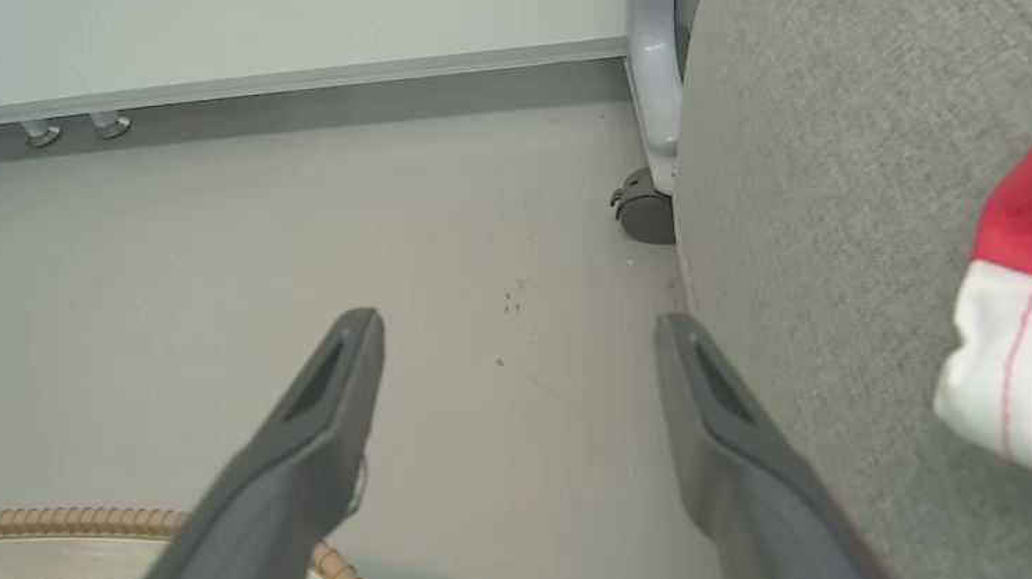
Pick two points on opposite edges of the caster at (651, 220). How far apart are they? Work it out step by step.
Physical span ~ 6.4 cm
Edges: (624, 184), (669, 244)
Span in the image = sqrt((669 - 624)**2 + (244 - 184)**2) = 75 px
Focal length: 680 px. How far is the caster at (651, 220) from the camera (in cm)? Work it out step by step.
Depth = focal length * physical span / span in the image = 680 * 6.4 / 75 = 58.0 cm
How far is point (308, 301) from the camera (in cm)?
60.0
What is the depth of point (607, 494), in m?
0.458
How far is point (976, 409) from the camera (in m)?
0.106
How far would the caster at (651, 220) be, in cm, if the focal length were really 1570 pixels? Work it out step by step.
Depth = focal length * physical span / span in the image = 1570 * 6.4 / 75 = 134.0 cm
